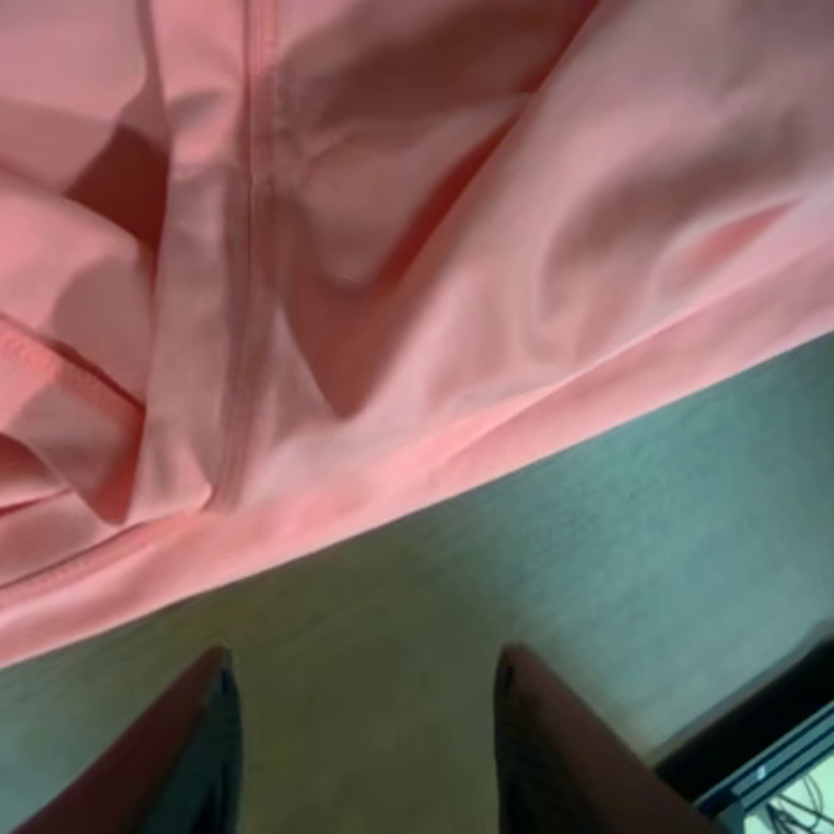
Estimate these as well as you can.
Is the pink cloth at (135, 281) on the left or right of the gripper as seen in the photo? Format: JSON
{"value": "left"}
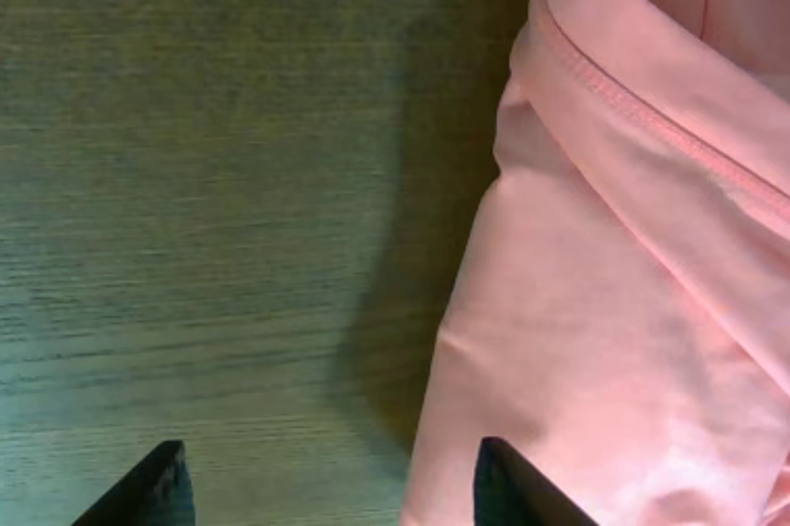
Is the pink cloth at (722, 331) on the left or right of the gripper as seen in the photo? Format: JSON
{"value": "right"}
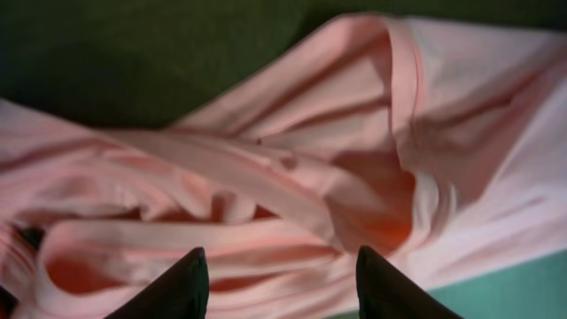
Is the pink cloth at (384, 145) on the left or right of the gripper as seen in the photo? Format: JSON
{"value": "right"}
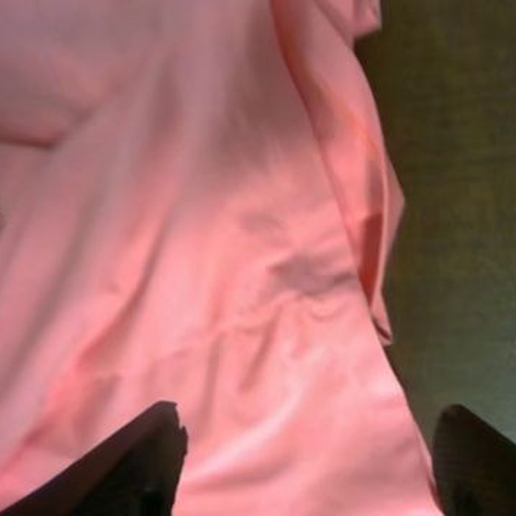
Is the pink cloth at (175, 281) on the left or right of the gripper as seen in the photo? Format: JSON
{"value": "left"}
